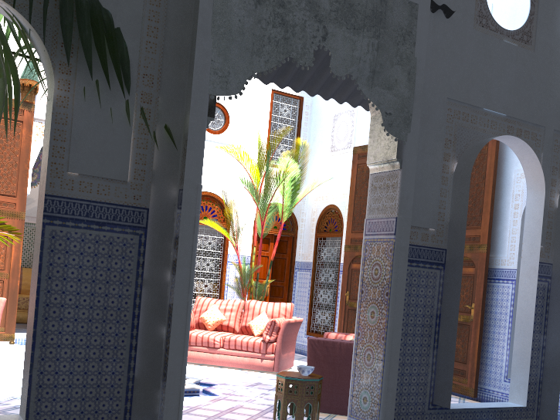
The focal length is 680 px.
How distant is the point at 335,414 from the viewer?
180 inches

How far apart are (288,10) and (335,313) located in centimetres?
524

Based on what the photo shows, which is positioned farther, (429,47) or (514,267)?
(514,267)

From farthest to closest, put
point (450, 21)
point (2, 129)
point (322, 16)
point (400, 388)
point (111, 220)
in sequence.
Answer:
1. point (2, 129)
2. point (450, 21)
3. point (400, 388)
4. point (322, 16)
5. point (111, 220)

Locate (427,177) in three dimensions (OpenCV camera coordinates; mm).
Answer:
(860, -185, 3942)

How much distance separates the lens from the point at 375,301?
3546mm

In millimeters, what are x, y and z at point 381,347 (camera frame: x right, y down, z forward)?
(526, 716, 3444)

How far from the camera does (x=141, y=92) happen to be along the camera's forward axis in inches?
125

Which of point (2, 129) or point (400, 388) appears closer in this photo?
point (400, 388)

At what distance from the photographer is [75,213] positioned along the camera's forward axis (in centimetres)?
299

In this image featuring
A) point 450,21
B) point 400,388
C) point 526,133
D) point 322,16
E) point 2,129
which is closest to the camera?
point 322,16

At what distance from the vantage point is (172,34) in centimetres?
327

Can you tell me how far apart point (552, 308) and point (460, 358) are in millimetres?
1682

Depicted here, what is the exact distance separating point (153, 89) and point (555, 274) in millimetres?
2877

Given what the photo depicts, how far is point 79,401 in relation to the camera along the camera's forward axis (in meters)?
2.95

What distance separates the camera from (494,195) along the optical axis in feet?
19.2

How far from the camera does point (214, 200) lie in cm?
835

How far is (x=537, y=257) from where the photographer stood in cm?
419

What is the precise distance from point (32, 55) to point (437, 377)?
8.90 feet

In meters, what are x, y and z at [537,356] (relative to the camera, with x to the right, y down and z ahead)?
(1.72, 0.97, 4.35)

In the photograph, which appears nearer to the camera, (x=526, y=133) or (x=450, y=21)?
(x=450, y=21)

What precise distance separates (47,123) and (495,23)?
278 centimetres

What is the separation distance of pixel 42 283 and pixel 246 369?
409 cm
